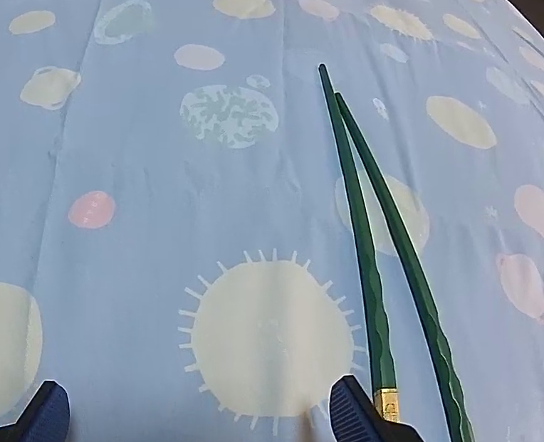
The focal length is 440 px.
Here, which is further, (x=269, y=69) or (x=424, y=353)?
(x=269, y=69)

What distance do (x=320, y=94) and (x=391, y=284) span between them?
0.406 ft

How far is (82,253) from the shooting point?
0.156m

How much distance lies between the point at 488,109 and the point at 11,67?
325 millimetres

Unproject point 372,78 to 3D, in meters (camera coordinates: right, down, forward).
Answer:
(0.069, -0.095, 0.278)

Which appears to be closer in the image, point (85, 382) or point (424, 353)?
point (85, 382)

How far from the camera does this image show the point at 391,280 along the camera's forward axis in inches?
7.12

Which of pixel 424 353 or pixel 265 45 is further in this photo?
pixel 265 45

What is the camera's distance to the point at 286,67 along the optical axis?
0.260m

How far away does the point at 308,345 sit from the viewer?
6.09 inches

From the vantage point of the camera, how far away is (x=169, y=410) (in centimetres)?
13.0

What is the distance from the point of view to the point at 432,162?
236 millimetres

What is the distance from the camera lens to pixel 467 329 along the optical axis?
6.89 inches

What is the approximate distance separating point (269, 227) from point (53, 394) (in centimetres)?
10.9

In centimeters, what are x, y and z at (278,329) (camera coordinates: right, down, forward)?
(0.3, 3.9, 15.6)

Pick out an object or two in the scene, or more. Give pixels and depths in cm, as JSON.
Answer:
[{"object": "chopsticks", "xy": [367, 260], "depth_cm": 18.2}]

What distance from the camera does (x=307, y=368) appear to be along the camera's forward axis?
0.149 m

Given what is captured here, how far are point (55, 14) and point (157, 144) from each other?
16.3cm
